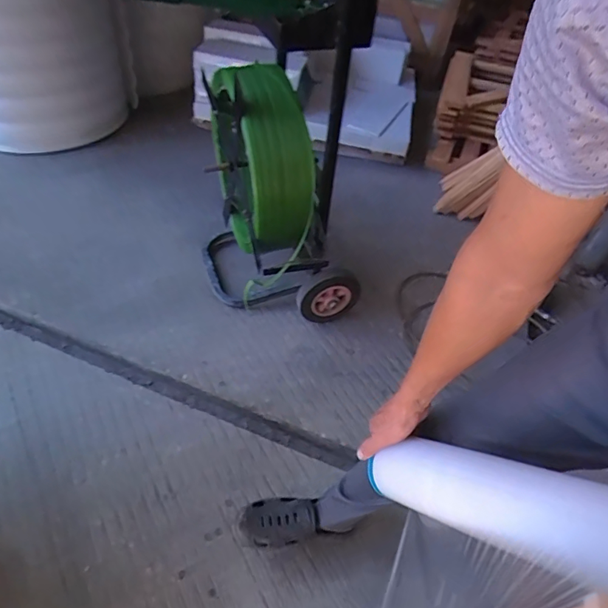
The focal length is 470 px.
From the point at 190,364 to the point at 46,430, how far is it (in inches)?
15.19

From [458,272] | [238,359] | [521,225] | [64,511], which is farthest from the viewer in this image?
[238,359]

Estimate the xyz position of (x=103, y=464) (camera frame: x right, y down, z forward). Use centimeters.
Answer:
(-47.9, 38.2, 111.7)

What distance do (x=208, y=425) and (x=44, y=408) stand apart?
43.1cm

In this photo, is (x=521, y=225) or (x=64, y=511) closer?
(x=521, y=225)

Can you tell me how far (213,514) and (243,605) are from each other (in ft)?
0.633

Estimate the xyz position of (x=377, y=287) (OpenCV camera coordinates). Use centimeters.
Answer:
(26.0, -5.9, 164.8)

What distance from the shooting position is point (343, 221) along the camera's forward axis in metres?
1.911

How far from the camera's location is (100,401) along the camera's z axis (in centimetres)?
124.1

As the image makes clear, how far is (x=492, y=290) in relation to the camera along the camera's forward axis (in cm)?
44.4

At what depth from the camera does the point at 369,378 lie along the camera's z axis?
1330mm

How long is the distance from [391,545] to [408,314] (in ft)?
2.502

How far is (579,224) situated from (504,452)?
1.007 ft

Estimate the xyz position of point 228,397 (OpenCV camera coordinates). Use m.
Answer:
(-0.205, 0.254, 1.277)

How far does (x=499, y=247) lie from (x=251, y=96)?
2.895 feet

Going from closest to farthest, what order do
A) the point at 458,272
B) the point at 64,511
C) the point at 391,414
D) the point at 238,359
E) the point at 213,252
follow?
the point at 458,272
the point at 391,414
the point at 64,511
the point at 238,359
the point at 213,252

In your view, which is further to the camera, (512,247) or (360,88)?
(360,88)

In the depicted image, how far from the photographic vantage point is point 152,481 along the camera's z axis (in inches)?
42.51

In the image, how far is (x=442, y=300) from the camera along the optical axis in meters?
0.495

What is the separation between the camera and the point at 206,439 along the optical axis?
1179 millimetres

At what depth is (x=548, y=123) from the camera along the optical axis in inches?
11.82

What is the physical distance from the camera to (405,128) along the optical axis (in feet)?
7.754

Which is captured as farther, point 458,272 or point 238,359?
point 238,359
